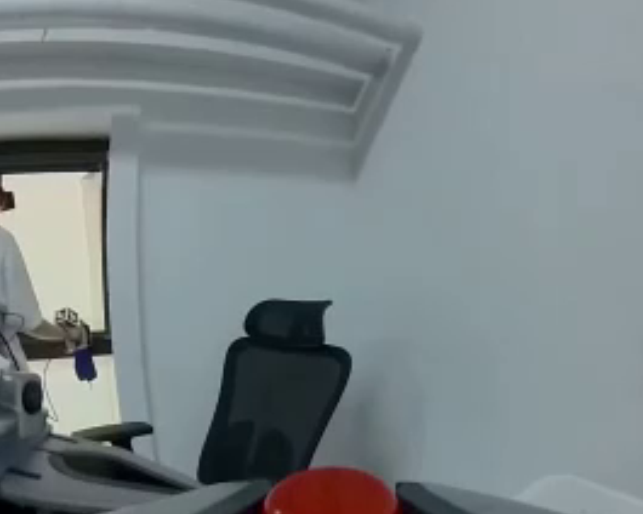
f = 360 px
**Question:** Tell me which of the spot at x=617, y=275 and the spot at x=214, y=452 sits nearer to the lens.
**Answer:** The spot at x=617, y=275

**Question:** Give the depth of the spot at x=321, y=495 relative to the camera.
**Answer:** 80 millimeters

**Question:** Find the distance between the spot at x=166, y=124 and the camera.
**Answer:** 1395 millimeters

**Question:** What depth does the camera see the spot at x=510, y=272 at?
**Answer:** 905 millimeters

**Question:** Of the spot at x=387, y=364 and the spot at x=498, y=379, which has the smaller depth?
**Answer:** The spot at x=498, y=379

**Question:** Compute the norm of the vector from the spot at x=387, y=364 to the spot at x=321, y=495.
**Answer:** 1408 millimeters

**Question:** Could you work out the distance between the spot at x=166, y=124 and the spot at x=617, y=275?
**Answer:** 1550 millimeters

